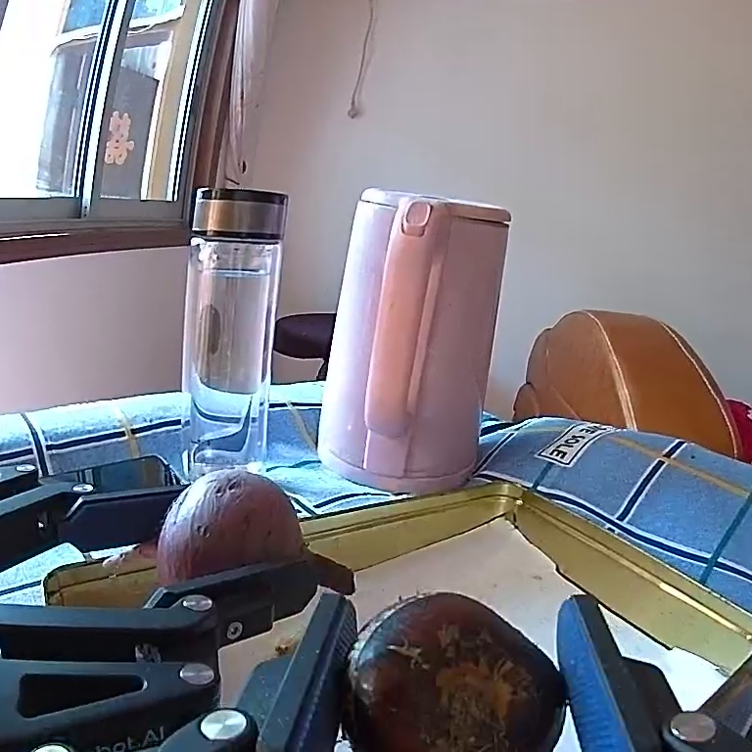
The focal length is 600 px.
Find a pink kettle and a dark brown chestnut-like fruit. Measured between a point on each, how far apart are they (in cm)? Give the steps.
Pink kettle: at (426, 259), depth ≈ 35.9 cm
Dark brown chestnut-like fruit: at (453, 711), depth ≈ 9.3 cm
Difference in the image plane ≈ 16.4 cm
Depth difference = 35.9 - 9.3 = 26.6 cm
Straight-line distance = √(difference in the image plane² + depth difference²) = √(16.4² + 26.6²) = 31.2 cm
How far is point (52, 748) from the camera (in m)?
0.064
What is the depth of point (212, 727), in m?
0.074
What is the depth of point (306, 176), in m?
2.317
